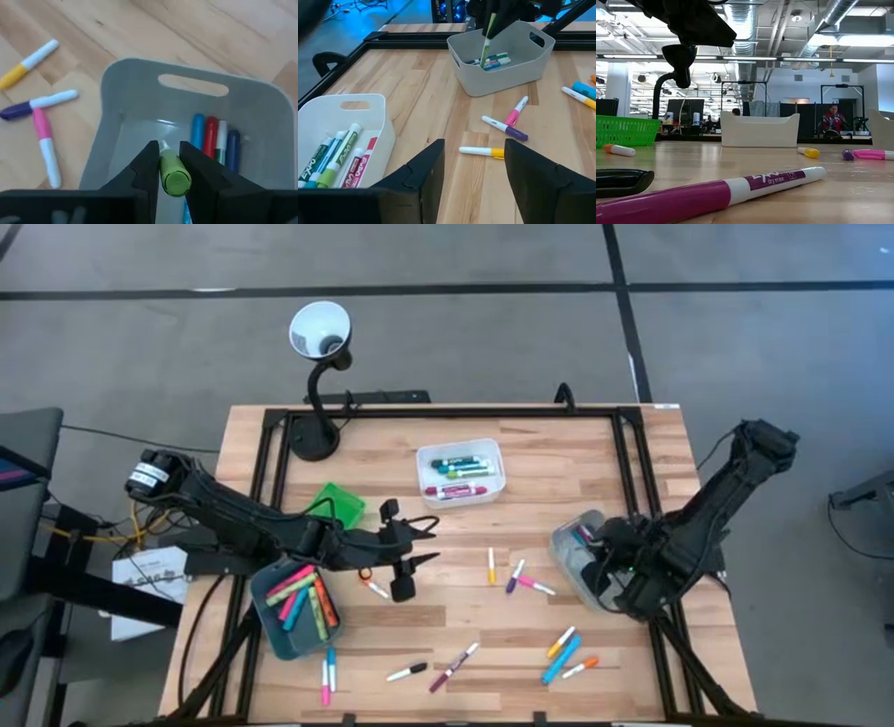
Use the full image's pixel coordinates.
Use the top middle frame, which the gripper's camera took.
[request] How far do the fingertips need to slide left or right to match up with the yellow-capped marker at <482, 151>? A rough figure will do. Reply in plain English.
[reply] Measured left/right from the fingertips, the yellow-capped marker at <482, 151> sits 28 mm to the right.
[request] depth from camera for the yellow-capped marker at <482, 151>
A rough figure will do. Reply in plain English.
[reply] The yellow-capped marker at <482, 151> has a depth from the camera of 314 mm.
[request] How much do I need to move up or down, in my own frame, to center the gripper on the yellow-capped marker at <482, 151>? A rough figure will do. Reply in plain English.
[reply] Viewed through the wrist-mounted camera, the yellow-capped marker at <482, 151> is displaced vertically from the gripper's boresight by 106 mm down.
